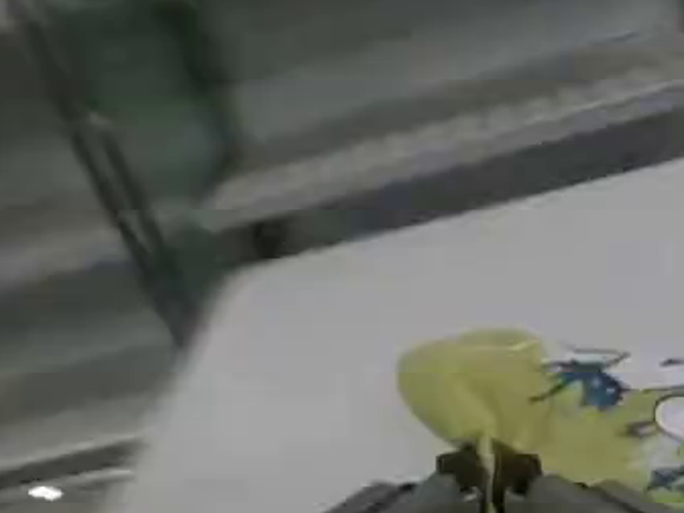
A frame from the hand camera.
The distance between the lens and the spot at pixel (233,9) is one hundred thirty-three centimetres.
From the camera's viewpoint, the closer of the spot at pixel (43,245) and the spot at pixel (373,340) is the spot at pixel (373,340).
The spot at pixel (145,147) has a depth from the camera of one hundred six centimetres.
